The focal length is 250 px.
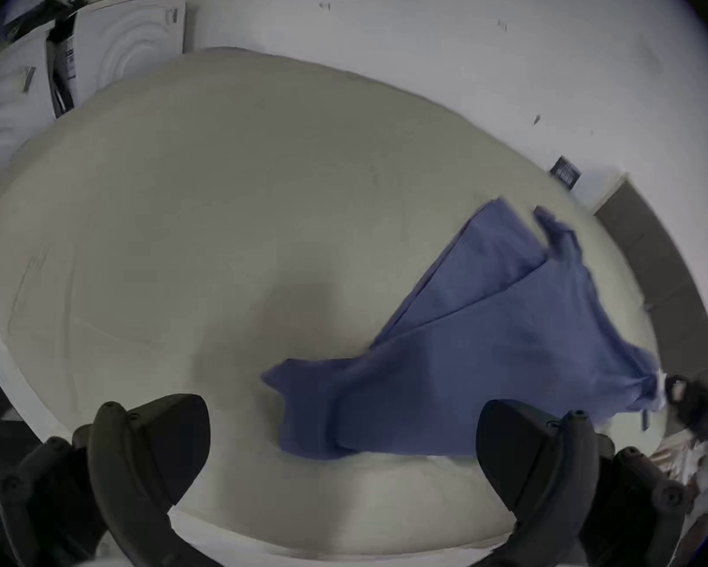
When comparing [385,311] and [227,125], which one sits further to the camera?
[227,125]

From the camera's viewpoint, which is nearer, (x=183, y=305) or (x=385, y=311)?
(x=183, y=305)

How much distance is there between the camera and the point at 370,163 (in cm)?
30.4

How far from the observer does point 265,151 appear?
259 mm

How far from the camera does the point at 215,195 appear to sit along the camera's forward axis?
202mm

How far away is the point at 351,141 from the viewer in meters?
0.328

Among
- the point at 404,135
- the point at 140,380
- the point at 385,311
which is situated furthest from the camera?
the point at 404,135

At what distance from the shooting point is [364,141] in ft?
1.109

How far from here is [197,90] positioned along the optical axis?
1.083 feet

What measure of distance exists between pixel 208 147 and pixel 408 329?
0.304m

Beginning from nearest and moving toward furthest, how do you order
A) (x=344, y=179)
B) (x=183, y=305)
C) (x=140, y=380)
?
(x=140, y=380)
(x=183, y=305)
(x=344, y=179)

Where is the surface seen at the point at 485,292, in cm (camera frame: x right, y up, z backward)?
(13.7, -0.9, -23.6)

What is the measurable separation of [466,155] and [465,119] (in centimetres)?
52.2

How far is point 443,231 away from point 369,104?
420mm

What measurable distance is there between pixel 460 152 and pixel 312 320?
49.9cm

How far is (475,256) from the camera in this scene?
0.261 metres

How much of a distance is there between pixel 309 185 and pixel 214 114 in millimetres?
236

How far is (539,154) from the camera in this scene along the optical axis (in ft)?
2.713

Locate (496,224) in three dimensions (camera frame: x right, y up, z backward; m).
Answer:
(0.204, 0.085, -0.311)

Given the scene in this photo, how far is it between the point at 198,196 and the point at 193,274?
0.290ft

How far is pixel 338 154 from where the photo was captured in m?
0.295

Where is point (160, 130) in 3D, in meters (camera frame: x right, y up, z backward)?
(-0.278, 0.222, -0.237)

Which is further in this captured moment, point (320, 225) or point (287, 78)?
point (287, 78)
